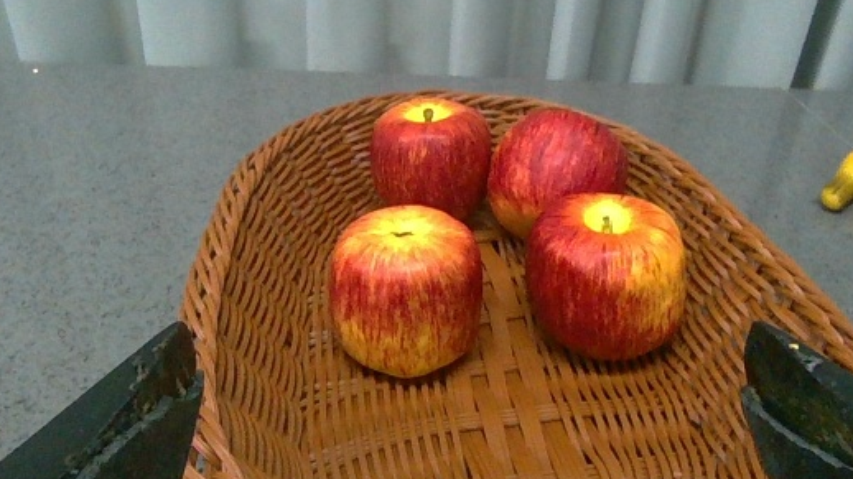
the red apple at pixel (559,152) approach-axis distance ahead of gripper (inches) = 8
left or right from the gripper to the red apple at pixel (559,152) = right
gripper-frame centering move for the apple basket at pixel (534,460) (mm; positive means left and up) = [-42, -141]
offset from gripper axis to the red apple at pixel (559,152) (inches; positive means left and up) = [-3, -3]
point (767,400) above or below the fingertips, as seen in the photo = below
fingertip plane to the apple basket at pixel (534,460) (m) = 0.09
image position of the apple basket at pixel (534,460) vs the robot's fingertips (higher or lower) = lower
